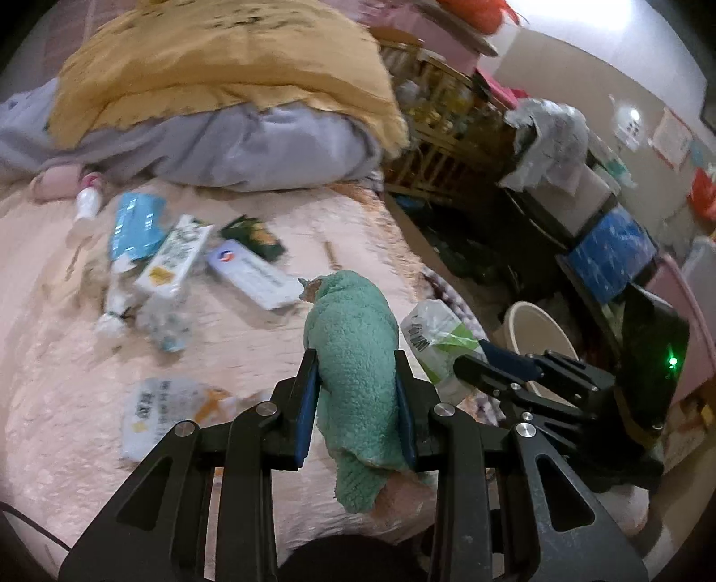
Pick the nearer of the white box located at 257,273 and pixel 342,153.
The white box located at 257,273
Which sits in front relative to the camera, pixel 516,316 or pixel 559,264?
Pixel 516,316
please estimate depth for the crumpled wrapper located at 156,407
Roughly 17.0cm
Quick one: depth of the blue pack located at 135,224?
Roughly 25.4cm
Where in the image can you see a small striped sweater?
No small striped sweater visible
